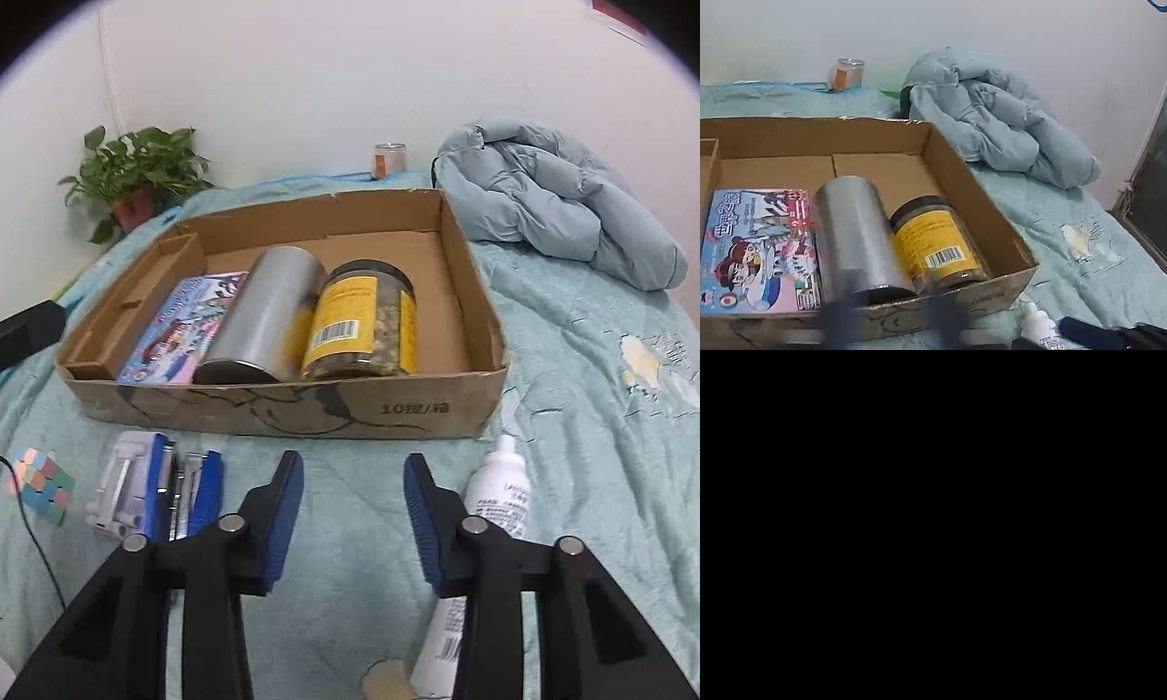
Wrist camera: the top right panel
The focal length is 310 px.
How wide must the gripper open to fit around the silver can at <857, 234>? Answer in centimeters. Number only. 7.8
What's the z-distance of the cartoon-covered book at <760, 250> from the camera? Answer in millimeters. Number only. 316
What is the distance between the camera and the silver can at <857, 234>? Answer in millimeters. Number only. 300
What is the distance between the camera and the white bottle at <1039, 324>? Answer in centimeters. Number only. 31.0
